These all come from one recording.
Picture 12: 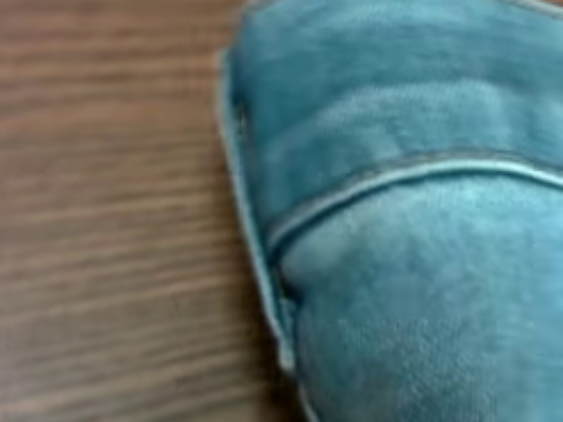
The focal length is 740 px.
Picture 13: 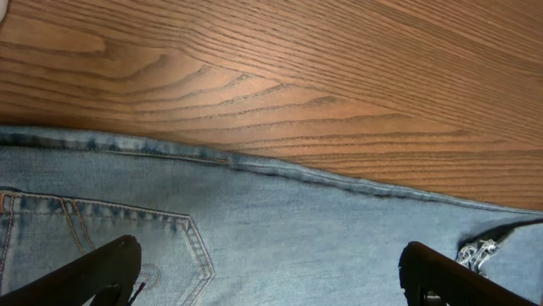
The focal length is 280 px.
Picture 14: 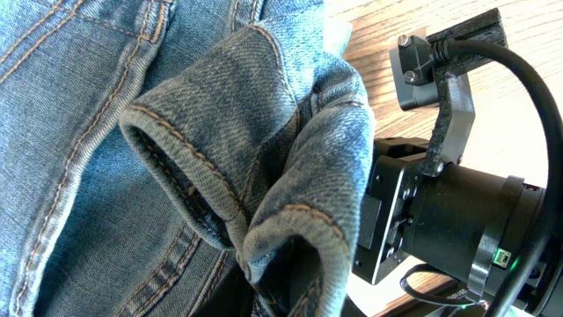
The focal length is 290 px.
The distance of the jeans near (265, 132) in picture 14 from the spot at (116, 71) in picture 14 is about 13.2 cm.
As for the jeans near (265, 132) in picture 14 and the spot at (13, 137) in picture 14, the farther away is the spot at (13, 137) in picture 14.
